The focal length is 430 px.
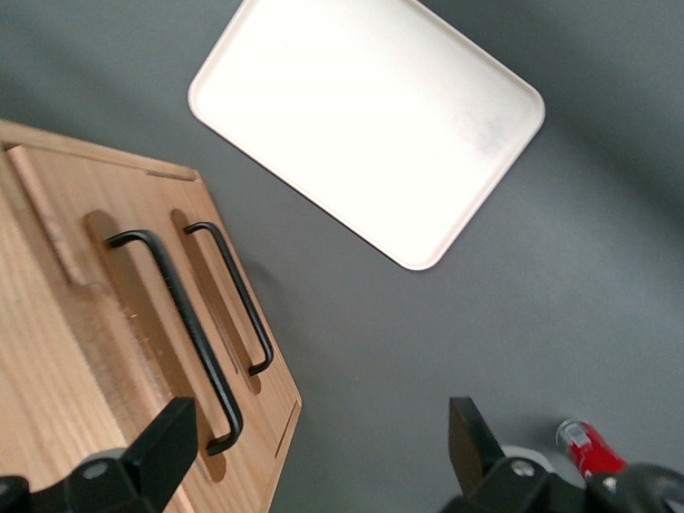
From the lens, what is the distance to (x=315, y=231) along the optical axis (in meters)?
0.560

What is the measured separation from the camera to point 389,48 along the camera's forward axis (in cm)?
52.6

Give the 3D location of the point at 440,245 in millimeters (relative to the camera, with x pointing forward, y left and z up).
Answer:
(552, -126, 14)

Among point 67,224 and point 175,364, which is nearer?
point 67,224

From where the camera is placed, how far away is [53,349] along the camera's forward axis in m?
0.240

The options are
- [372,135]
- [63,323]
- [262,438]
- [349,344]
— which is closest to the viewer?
[63,323]

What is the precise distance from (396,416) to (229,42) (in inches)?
21.06

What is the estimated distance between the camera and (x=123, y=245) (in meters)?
0.305

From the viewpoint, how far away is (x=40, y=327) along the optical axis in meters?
0.239

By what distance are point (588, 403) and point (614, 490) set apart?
1.888ft

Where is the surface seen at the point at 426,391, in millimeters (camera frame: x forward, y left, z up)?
(580, -115, -184)

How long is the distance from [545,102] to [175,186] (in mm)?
446

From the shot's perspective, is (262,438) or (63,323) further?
(262,438)

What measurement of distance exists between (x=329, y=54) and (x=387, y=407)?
0.468 m

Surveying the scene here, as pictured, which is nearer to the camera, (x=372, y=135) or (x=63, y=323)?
(x=63, y=323)

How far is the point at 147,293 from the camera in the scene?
311 mm

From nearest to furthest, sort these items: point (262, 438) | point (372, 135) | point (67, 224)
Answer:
1. point (67, 224)
2. point (262, 438)
3. point (372, 135)

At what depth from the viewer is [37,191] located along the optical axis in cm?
25.1

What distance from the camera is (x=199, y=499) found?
27.9 cm

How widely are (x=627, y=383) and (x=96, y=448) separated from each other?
612mm

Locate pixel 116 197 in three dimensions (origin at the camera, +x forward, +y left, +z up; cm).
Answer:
(32.8, 17.2, 4.5)

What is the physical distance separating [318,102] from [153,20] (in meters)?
0.232

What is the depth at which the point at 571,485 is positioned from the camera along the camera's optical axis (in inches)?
3.84
